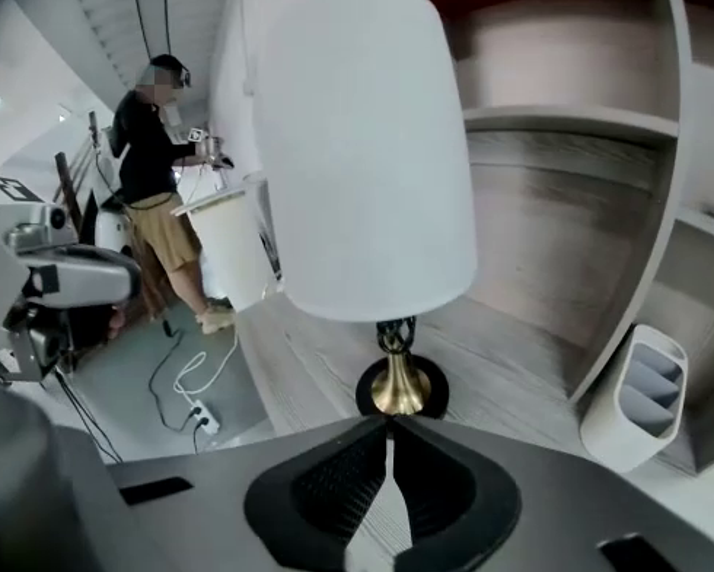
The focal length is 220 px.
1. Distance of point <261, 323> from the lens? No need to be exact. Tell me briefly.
Depth: 0.54 m.
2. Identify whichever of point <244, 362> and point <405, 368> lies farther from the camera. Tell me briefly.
Point <244, 362>, I'd say.
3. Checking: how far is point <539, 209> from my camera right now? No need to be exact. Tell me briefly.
It's roughly 0.27 m from the lens.
